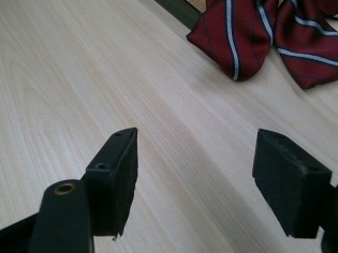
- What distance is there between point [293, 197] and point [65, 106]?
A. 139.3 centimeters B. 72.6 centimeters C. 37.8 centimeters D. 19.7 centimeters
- D
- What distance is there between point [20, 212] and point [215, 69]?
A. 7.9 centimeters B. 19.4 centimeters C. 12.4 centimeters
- B
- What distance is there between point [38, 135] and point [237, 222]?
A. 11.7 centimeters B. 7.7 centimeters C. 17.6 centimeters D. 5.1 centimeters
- C
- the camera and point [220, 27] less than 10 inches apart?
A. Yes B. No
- A
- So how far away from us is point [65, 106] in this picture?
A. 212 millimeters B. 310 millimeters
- A
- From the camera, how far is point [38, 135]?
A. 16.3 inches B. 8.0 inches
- B
